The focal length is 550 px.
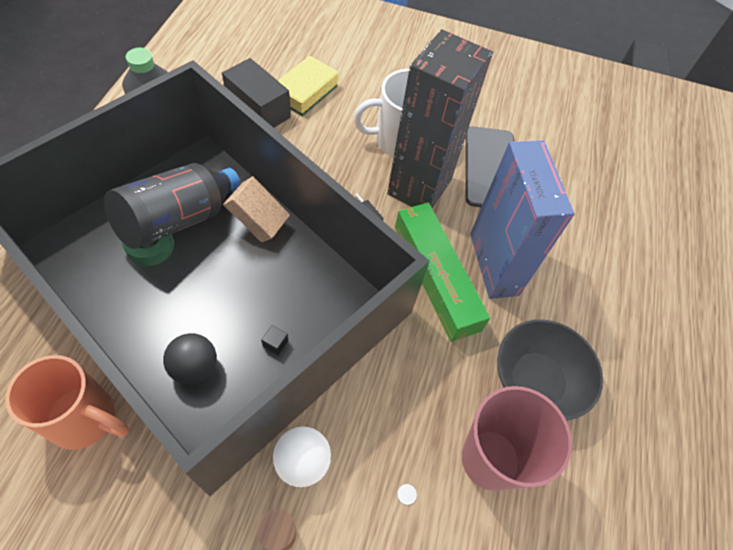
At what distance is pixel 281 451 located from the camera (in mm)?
524

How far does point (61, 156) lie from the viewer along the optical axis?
62.8 centimetres

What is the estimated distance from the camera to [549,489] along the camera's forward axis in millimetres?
574

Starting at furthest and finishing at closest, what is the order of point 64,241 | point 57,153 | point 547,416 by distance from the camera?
point 64,241
point 57,153
point 547,416

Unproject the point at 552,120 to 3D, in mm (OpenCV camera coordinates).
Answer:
(290, -242, 857)

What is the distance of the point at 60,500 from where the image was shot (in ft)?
1.744

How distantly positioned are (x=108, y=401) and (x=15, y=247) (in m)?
0.178

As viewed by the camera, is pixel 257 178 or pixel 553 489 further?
pixel 257 178

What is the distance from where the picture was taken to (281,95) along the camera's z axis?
0.766m

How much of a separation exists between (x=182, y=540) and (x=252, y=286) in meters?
0.280

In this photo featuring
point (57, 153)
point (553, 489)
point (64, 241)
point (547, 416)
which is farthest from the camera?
point (64, 241)

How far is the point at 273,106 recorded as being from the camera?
2.523 ft

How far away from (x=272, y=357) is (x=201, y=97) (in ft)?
1.163

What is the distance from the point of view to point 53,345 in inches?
24.00

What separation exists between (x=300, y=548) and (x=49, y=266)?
43.8 centimetres

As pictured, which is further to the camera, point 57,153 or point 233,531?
point 57,153

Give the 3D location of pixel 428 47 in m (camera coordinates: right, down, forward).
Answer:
(0.066, -0.244, 0.587)

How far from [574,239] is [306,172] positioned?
0.377m

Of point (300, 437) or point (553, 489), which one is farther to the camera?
point (553, 489)

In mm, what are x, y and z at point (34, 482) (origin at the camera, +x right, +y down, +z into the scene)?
(-326, 204, 538)

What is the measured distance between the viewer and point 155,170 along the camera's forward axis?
74.1cm

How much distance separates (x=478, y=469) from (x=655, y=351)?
0.302 m

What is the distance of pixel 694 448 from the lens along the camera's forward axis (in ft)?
1.998
